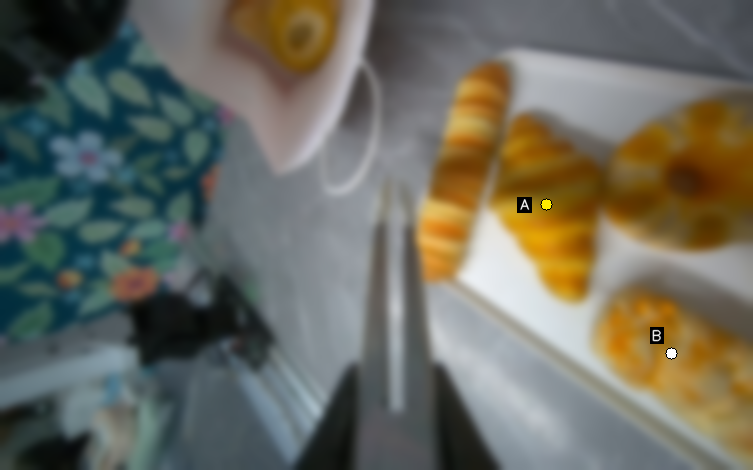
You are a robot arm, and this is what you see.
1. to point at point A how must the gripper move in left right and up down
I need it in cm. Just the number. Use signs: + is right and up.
[11.4, 1.4]
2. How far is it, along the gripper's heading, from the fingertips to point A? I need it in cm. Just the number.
11.8
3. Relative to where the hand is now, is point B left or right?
right
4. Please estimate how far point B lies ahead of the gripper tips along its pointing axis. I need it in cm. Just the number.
4.5
